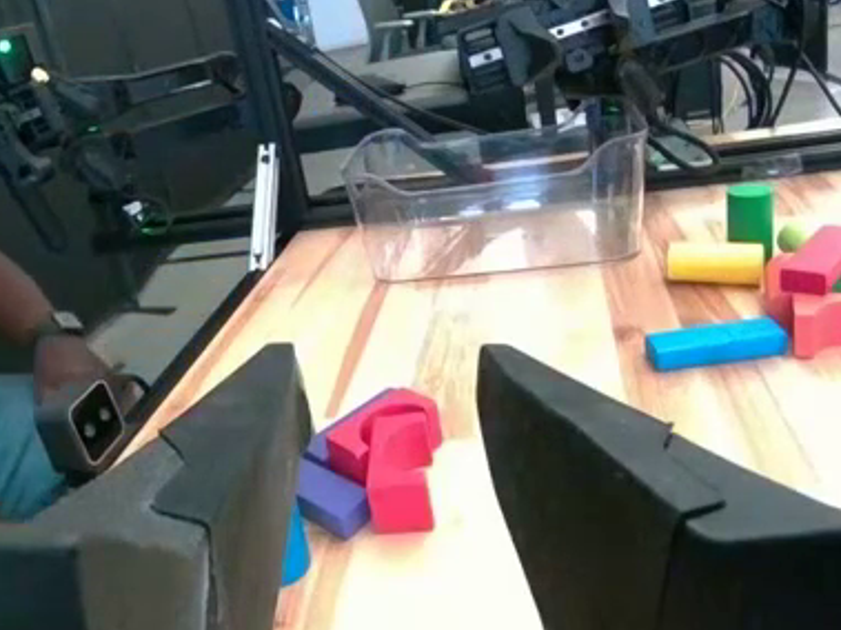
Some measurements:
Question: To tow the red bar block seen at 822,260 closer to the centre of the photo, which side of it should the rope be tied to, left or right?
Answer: left

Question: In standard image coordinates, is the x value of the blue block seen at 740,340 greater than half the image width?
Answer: yes

